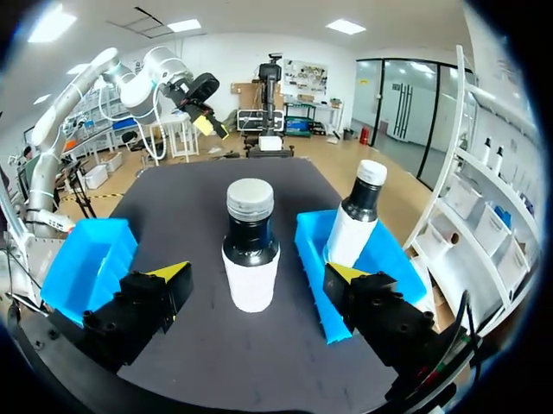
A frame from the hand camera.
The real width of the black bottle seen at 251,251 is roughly 2 inches.
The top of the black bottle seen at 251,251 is 8 inches above the table.
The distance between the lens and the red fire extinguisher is 144 inches.
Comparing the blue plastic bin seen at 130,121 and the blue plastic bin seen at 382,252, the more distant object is the blue plastic bin seen at 130,121.
